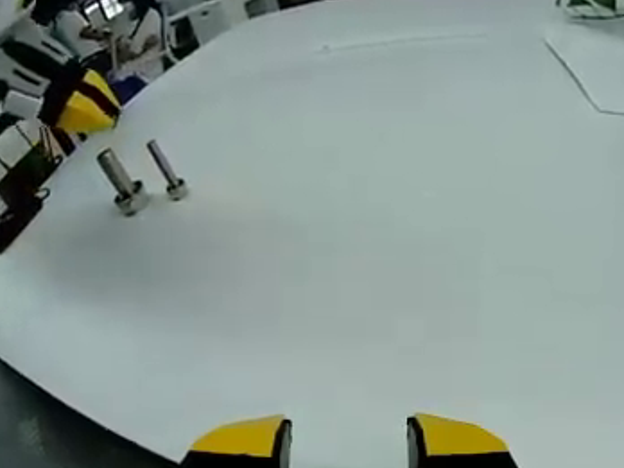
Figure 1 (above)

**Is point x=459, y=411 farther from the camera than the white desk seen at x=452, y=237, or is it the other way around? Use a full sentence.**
Out of point x=459, y=411 and the white desk seen at x=452, y=237, the one further from the camera is the white desk seen at x=452, y=237.

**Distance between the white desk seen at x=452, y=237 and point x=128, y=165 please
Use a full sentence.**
Going straight from the white desk seen at x=452, y=237 to point x=128, y=165 covers 42.4 centimetres.

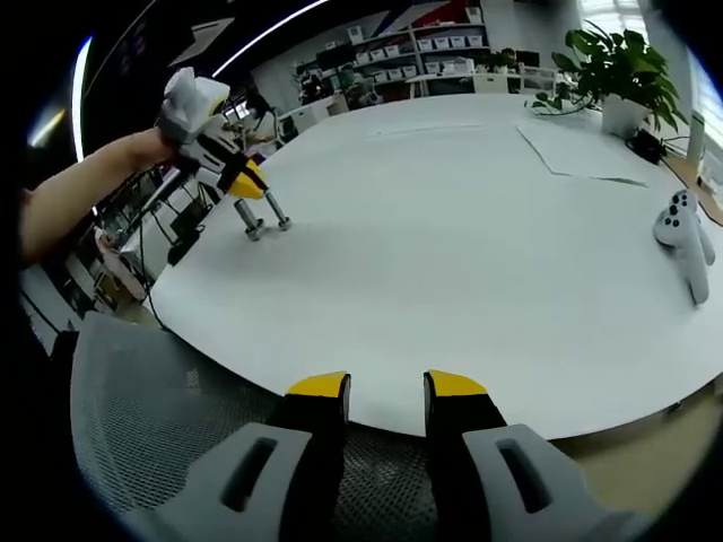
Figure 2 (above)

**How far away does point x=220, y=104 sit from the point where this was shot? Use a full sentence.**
The depth of point x=220, y=104 is 17.8 centimetres.

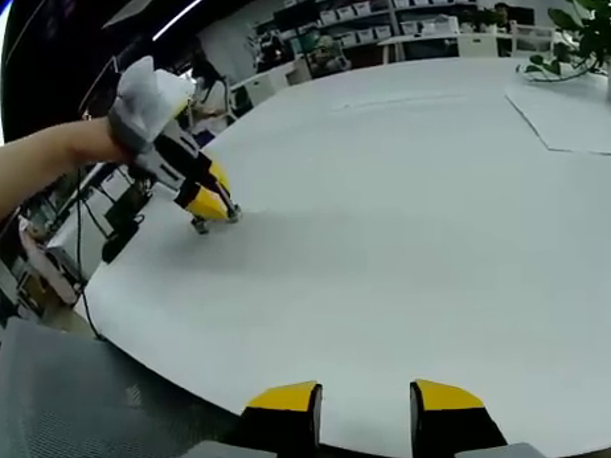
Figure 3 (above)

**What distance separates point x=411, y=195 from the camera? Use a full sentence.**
From the viewpoint of this photo, point x=411, y=195 is 25.9 centimetres away.

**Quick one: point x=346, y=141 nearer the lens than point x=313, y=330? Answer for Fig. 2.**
Nope

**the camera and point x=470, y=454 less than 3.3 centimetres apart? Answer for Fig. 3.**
Nope

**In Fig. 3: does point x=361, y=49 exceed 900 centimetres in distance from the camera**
Nope

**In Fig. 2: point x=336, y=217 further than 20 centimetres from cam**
Yep

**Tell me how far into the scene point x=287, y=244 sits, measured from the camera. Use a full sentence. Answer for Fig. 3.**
From where the picture was taken, point x=287, y=244 is about 27.4 centimetres away.

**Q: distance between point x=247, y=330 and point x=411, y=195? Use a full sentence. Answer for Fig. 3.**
Point x=247, y=330 and point x=411, y=195 sit about 19.6 centimetres from each other.

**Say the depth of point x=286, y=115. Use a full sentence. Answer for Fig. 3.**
In camera coordinates, point x=286, y=115 has a depth of 70.3 centimetres.

